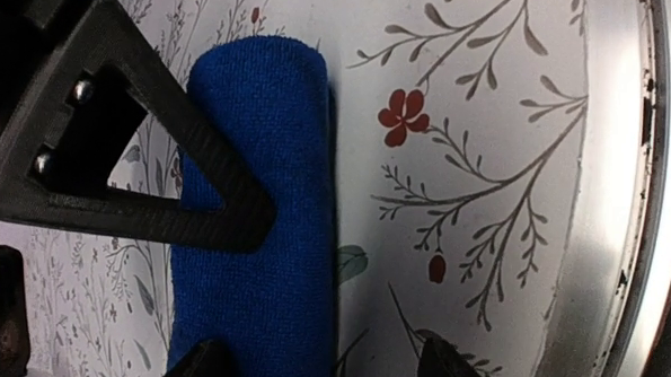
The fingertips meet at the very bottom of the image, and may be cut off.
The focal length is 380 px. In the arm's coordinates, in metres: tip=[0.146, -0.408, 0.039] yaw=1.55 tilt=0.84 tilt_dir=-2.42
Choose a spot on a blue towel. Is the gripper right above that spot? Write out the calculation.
Blue towel: pixel (264, 303)
Spot straight below the gripper: (379, 330)
Error right in the picture ≈ -0.017 m
Error up in the picture ≈ 0.014 m
Picture right, in the arm's axes = (cos(yaw), sin(yaw)) = (cos(1.55), sin(1.55)) = (0.021, 1.000)
Picture up, in the arm's axes = (-sin(yaw), cos(yaw)) = (-1.000, 0.021)
Move = error right × picture right + error up × picture up = -0.017 × (0.021, 1.000) + 0.014 × (-1.000, 0.021) = (-0.014, -0.017) m
Goal = tip + move = (0.146, -0.408) + (-0.014, -0.017) = (0.132, -0.425) m
Length of the move = √((-0.014)² + (-0.017)²) = 0.022 m
Lined up (within 0.02 m)? 0.022 ≥ 0.02, so no
